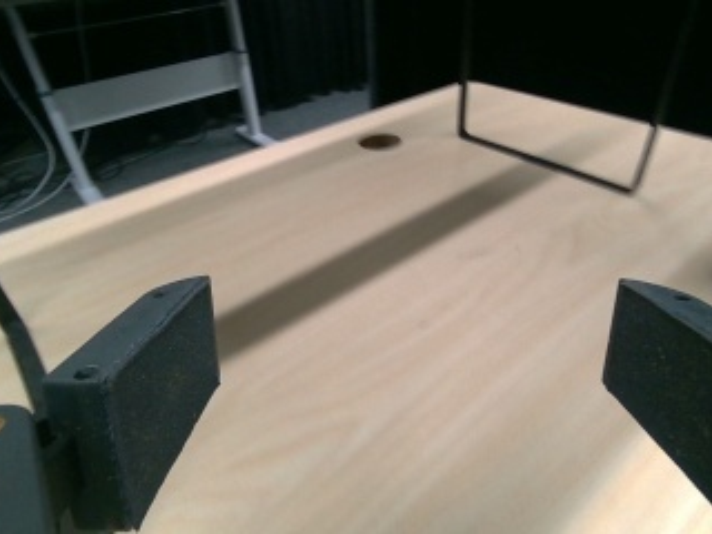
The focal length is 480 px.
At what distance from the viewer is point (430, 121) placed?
54.8 centimetres

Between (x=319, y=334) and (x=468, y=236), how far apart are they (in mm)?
134

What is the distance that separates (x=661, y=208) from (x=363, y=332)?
256 mm

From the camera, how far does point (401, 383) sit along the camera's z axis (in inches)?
9.46

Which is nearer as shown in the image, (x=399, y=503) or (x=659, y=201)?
(x=399, y=503)

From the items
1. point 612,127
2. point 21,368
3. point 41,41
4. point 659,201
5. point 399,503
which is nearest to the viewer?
point 399,503

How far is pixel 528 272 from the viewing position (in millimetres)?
301

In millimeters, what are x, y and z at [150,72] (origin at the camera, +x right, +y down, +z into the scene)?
(-707, -669, 1669)

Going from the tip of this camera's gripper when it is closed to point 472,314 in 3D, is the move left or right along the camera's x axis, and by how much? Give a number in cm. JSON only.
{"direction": "right", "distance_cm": 5.4}

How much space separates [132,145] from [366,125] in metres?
1.73

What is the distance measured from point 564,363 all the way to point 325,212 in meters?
0.21

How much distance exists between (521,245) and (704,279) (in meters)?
0.11

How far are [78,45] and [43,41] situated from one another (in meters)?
0.10

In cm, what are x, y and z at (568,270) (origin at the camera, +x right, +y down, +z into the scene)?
(13.4, 0.2, 30.0)

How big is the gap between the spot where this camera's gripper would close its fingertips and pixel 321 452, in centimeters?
12.6

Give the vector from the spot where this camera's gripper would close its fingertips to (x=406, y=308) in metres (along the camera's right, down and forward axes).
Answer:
(0.017, 0.017, 0.171)

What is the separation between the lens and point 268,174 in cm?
44.6

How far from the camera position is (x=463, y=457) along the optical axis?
206 millimetres

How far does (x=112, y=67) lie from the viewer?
5.451 feet

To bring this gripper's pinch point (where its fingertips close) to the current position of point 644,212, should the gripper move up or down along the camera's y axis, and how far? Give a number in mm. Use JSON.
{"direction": "up", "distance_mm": 48}

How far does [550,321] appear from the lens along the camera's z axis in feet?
0.87

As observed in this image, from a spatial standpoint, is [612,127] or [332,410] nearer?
[332,410]

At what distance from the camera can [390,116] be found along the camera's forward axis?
0.57 metres

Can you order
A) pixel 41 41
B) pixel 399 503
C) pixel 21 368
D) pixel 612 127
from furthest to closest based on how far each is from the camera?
pixel 41 41 → pixel 612 127 → pixel 21 368 → pixel 399 503

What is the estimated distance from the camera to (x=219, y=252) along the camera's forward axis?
1.120 ft

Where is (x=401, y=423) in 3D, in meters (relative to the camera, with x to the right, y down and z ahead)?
(0.021, 0.072, 0.221)

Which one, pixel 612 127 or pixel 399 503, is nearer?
pixel 399 503
